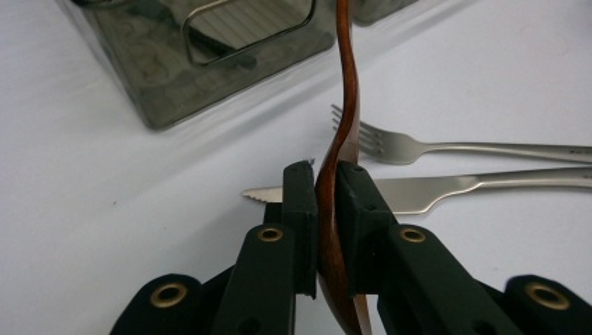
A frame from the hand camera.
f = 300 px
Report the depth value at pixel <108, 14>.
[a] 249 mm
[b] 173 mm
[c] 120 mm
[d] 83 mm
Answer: [c] 120 mm
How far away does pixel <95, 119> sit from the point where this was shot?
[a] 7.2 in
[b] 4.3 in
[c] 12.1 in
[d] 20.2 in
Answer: [a] 7.2 in
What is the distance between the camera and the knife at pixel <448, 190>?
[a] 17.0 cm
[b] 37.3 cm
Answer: [a] 17.0 cm
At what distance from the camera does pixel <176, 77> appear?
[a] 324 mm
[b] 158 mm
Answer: [b] 158 mm
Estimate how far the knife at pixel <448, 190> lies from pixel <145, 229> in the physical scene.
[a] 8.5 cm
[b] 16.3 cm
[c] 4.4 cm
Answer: [b] 16.3 cm
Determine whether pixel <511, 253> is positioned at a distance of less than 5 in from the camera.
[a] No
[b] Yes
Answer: [a] No
